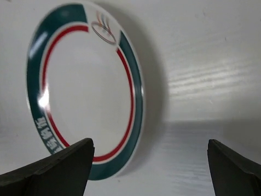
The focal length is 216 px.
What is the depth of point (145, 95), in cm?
18.7
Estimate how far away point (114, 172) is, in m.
0.203
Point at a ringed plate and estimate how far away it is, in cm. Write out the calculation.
Position in the image: (85, 90)
Edges: (69, 2), (101, 180)
Span in pixels = sqrt((101 - 69)^2 + (180 - 2)^2) = 181 px
Physical span ≈ 17.4 cm
Distance from the camera = focal length * physical span / span in pixels = 216 * 17.4 / 181 = 20.8 cm
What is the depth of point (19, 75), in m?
0.300
